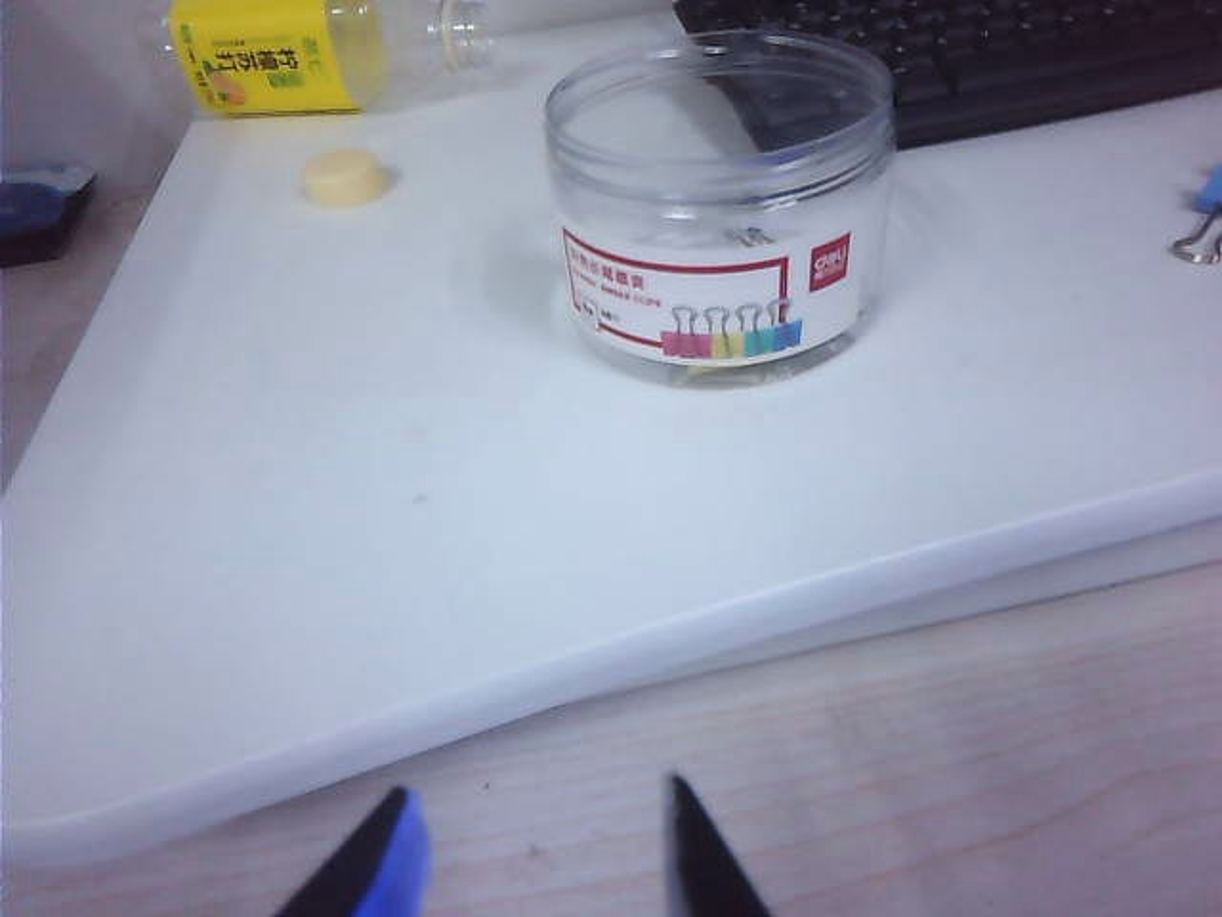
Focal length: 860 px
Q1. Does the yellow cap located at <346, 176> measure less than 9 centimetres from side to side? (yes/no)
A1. yes

